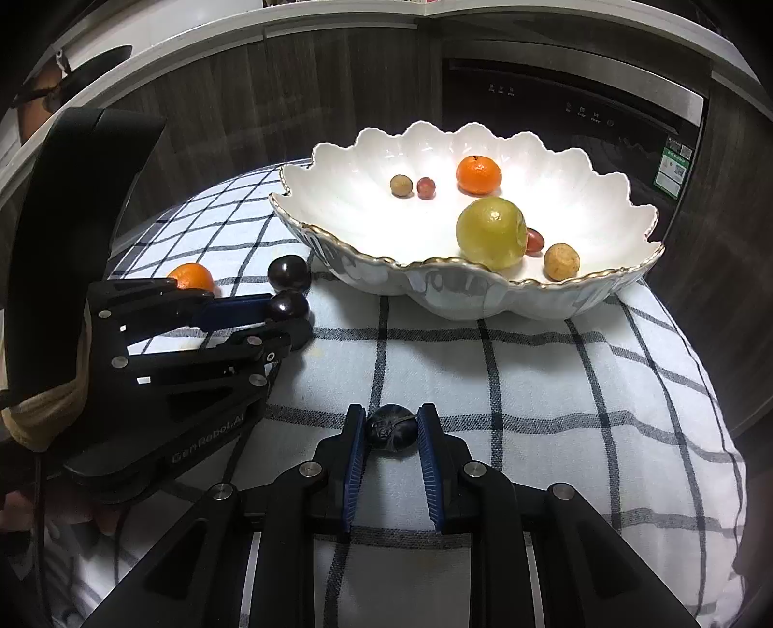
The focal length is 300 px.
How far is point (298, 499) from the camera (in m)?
0.062
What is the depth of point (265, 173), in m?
0.376
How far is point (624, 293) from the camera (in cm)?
17.3
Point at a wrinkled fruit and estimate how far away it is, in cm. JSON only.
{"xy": [390, 431], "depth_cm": 11.9}
